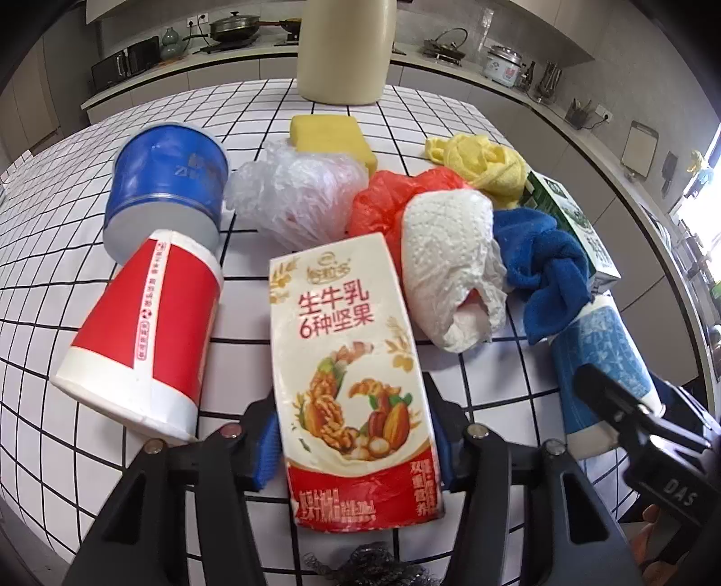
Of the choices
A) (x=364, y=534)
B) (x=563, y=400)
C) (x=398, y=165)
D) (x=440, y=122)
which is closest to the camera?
(x=364, y=534)

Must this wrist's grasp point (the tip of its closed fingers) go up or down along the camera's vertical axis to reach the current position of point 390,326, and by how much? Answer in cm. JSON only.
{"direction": "up", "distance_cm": 2.8}

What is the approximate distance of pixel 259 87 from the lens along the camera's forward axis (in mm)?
328

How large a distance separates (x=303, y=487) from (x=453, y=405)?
0.059 metres

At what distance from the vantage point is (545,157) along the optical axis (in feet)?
3.728

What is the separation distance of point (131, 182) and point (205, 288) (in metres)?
0.067

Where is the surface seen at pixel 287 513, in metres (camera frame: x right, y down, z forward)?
(-0.028, 0.090, 0.093)

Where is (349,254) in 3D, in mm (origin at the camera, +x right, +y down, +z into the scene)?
(-1, -20, 102)

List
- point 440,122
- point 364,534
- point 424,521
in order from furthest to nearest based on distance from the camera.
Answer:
point 440,122 > point 364,534 > point 424,521

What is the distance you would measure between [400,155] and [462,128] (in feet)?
0.574

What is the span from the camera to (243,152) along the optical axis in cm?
21.5

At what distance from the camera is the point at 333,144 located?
190 mm

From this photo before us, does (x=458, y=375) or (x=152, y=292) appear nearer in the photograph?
(x=152, y=292)

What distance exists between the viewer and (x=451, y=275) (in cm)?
10.1

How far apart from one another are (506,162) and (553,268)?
0.337 feet

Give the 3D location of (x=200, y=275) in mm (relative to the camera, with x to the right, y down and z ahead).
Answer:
(-60, -13, 97)

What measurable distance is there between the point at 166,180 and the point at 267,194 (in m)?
0.052

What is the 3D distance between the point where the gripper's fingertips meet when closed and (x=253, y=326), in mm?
56

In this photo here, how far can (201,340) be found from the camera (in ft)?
0.302

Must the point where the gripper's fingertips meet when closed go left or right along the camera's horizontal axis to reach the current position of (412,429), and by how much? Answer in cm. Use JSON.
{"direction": "right", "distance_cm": 1.9}

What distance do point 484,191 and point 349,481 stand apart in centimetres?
22.3

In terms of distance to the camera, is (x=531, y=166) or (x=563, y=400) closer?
(x=563, y=400)

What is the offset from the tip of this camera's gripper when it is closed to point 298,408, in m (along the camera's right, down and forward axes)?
(-0.018, -0.001, -0.044)

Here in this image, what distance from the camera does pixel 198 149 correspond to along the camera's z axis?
0.109 meters

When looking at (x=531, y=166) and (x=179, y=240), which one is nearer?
(x=179, y=240)

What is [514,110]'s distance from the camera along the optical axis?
1193mm

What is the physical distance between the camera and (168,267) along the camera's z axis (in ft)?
0.286
